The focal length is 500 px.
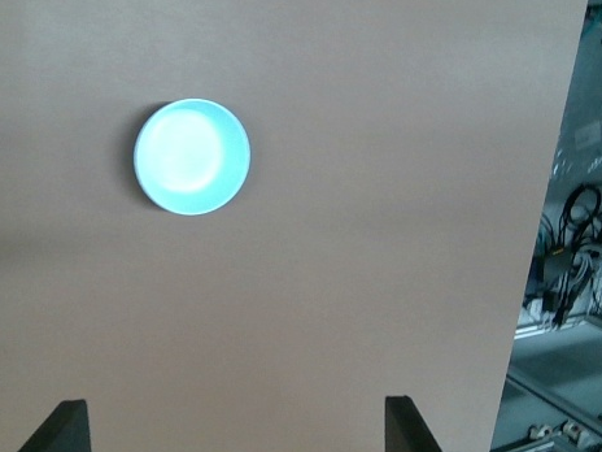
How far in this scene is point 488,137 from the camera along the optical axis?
0.741 meters

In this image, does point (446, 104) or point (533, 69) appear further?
point (533, 69)

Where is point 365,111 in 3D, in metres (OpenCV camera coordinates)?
(0.079, -0.144, 0.634)

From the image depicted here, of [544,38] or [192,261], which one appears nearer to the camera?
[192,261]

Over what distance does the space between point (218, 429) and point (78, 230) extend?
33.5cm

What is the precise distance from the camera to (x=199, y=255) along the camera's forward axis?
0.588 metres

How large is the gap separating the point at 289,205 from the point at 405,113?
19.7 cm

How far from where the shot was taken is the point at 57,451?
12.4 cm

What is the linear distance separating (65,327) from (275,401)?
0.308 m

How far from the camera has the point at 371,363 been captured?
0.766m

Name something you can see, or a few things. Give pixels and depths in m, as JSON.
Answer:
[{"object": "blue bowl", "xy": [192, 157], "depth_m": 0.540}]

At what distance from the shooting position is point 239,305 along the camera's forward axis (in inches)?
24.88

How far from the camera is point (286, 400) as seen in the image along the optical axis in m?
0.711

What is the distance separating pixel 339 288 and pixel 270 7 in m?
0.369

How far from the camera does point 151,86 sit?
50.9 centimetres

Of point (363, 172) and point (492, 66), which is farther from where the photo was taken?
point (492, 66)

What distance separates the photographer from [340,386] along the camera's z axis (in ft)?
2.461

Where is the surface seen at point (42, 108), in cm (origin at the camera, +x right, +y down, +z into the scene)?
(-25.0, -11.4, 46.8)
